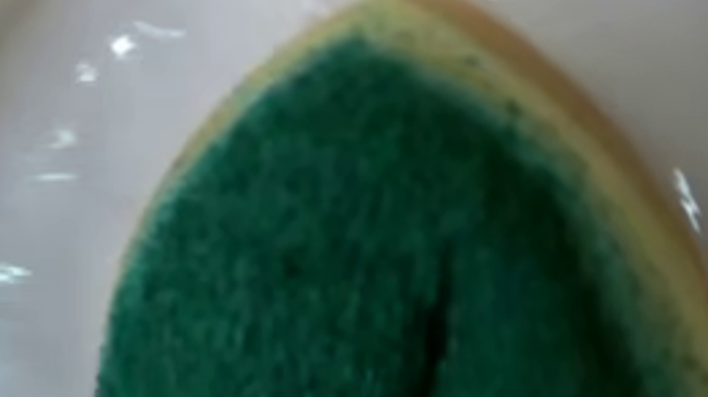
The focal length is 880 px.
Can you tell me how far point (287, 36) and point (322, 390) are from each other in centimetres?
3.3

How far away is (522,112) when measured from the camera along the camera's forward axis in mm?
82

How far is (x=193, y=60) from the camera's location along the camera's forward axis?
0.08m

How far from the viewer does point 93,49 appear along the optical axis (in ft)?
0.27

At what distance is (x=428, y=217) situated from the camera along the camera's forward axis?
3.15 inches

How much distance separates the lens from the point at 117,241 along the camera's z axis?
0.09 m

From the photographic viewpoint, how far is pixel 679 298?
0.09 meters

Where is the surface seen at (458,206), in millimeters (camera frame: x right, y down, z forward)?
(9, 1, 81)

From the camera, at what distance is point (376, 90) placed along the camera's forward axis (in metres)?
0.08

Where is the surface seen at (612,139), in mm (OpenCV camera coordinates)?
(24, -5, 84)

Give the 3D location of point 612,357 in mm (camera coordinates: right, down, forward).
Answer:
(24, 15, 83)

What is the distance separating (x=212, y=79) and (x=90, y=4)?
0.01 metres

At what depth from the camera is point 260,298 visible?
0.256 ft

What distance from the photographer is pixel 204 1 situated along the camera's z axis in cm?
8.1

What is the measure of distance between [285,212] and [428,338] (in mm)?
17
